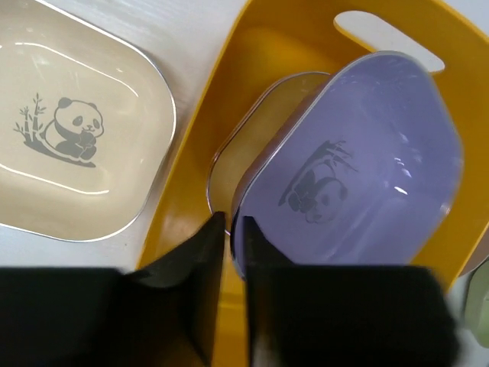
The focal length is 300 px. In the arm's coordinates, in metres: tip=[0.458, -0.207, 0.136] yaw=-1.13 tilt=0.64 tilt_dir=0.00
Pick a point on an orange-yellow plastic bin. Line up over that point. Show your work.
Orange-yellow plastic bin: pixel (279, 38)
Spot straight below the gripper: (198, 167)
Gap right in the picture ≈ 0.064 m
Gap up in the picture ≈ 0.099 m
Picture right, in the arm's axes = (cos(yaw), sin(yaw)) = (cos(-1.13), sin(-1.13)) = (0.427, -0.904)
Picture up, in the arm's axes = (-sin(yaw), cos(yaw)) = (0.904, 0.427)
Move = gap right × picture right + gap up × picture up = 0.064 × (0.427, -0.904) + 0.099 × (0.904, 0.427) = (0.117, -0.016) m
Goal = tip + move = (0.458, -0.207) + (0.117, -0.016) = (0.575, -0.223) m
Distance to move = √(0.117² + (-0.016)²) = 0.118 m
Lined up before the move (within 0.02 m)? 0.118 ≥ 0.02, so no
